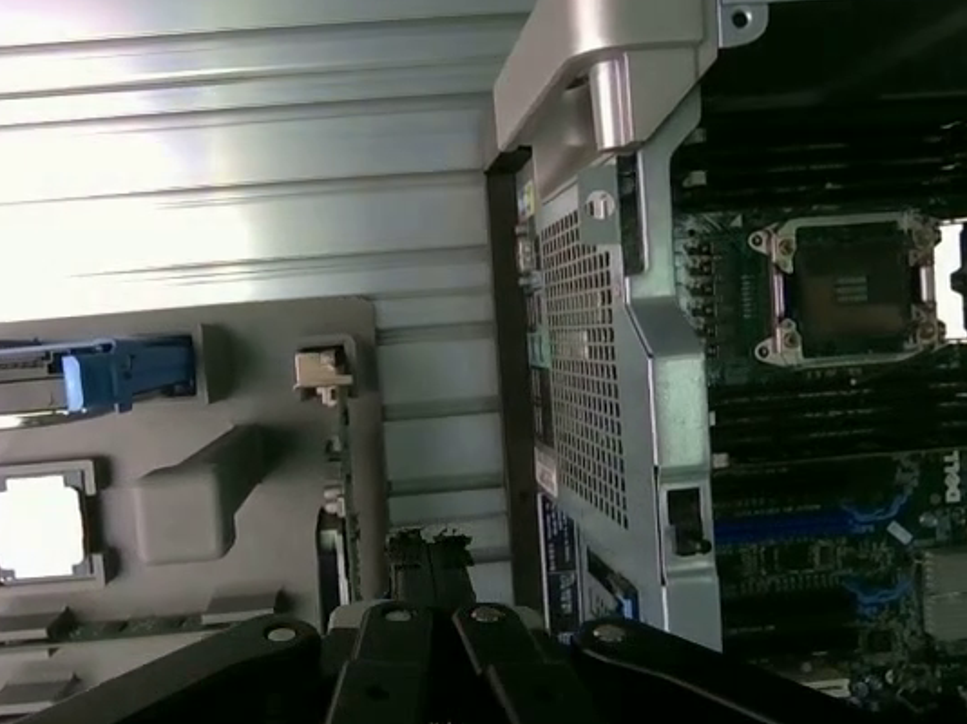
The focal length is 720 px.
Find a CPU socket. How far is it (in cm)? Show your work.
Position in the image: (853, 277)
Opposite edges: (772, 294), (933, 286)
Size in pixels = sqrt((933 - 772)**2 + (294 - 286)**2) = 161 px
True size ~ 8.1 cm
Distance = focal length * true size / size in pixels = 720 * 8.1 / 161 = 36.2 cm
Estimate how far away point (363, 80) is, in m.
0.366
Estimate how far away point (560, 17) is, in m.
0.214
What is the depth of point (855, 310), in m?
0.356
